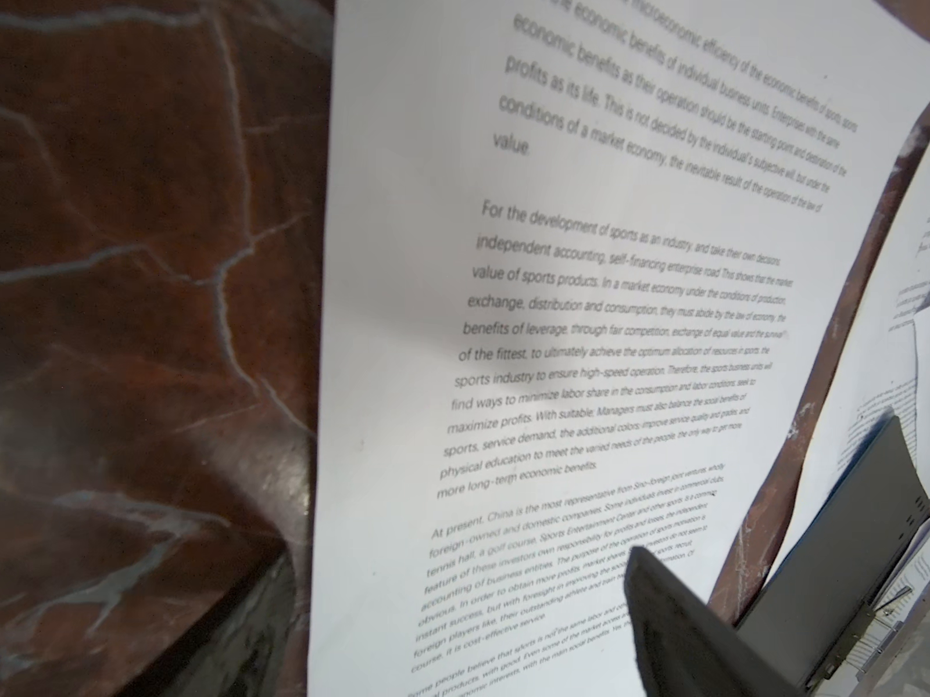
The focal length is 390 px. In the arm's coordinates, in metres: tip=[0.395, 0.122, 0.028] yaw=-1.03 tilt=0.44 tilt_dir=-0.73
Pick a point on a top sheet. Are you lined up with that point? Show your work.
Top sheet: at (610, 172)
Going straight down, the gripper lands at: (428, 518)
Gap right in the image ≈ 0.051 m
Gap up in the image ≈ 0.085 m
Image right, in the arm's axes = (cos(yaw), sin(yaw)) = (cos(-1.03), sin(-1.03)) = (0.515, -0.857)
Image up, in the arm's axes = (-sin(yaw), cos(yaw)) = (0.857, 0.515)
Move = gap right · image right + gap up · image up = 0.051 · (0.515, -0.857) + 0.085 · (0.857, 0.515) = (0.099, 0.000) m
Goal = tip + move = (0.395, 0.122) + (0.099, 0.000) = (0.494, 0.122) m
Distance to move = √(0.099² + 0.000²) = 0.099 m
Lined up (within 0.02 m)? 0.099 ≥ 0.02, so no
